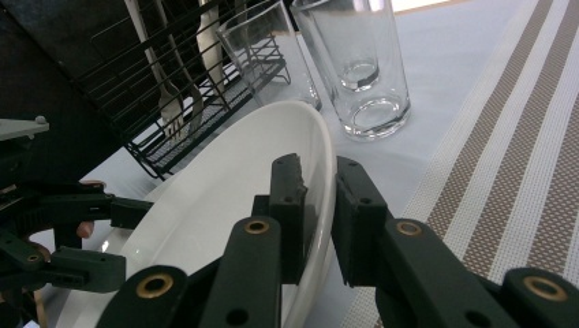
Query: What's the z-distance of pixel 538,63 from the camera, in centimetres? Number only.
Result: 21.5
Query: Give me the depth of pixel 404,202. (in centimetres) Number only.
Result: 17.9
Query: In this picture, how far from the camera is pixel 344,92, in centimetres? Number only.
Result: 21.0
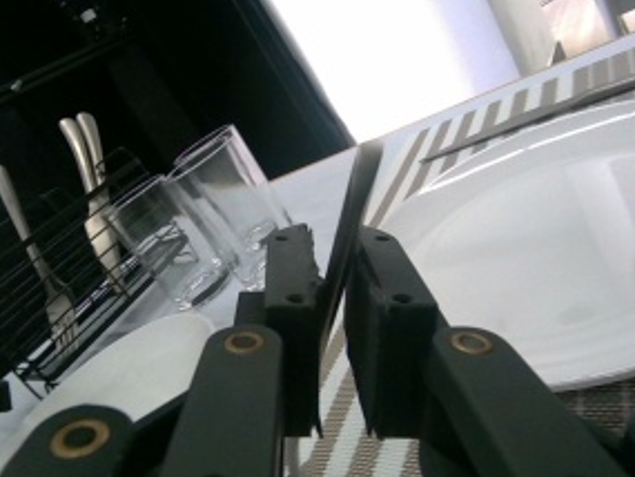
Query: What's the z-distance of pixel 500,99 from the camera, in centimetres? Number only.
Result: 43.0
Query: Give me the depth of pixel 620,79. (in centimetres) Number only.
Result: 33.7
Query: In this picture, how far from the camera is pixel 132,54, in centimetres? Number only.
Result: 156.4
